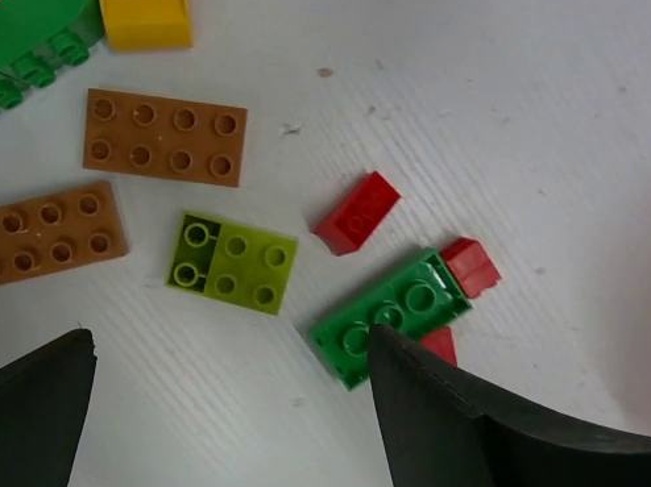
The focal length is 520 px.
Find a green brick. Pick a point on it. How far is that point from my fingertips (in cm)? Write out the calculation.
Where the fingertips would meet: at (230, 338), depth ≈ 14.9 cm
Green brick: at (421, 296), depth ≈ 22.1 cm
Forward = object depth − fingertip depth = 22.1 − 14.9 = 7.2 cm
Right of the fingertips ≈ 7.8 cm
Down from the fingertips ≈ -0.8 cm
Total distance = √(forward² + right² + down²) = √(7.2² + 7.8² + (-0.8)²) = 10.6 cm
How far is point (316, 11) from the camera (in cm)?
20.9
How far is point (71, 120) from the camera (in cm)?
21.3
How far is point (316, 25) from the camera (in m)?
0.21
